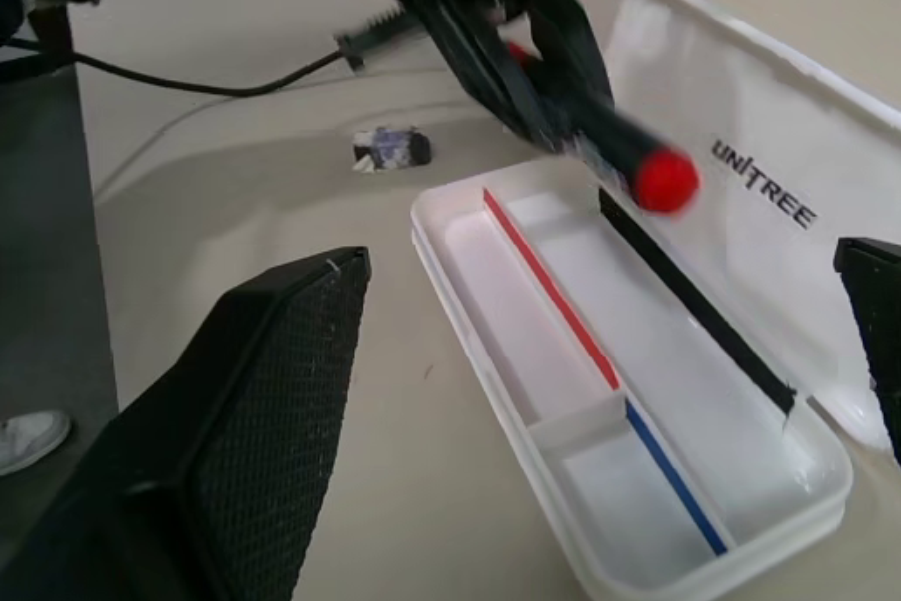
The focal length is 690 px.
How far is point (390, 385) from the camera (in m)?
0.25
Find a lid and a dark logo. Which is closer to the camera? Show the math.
Lid: pixel (809, 163), depth: about 22.9 cm
Dark logo: pixel (742, 165), depth: about 25.4 cm
Comparison: 22.9 < 25.4
Closer: lid
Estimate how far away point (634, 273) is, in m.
0.29
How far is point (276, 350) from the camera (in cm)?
7.0
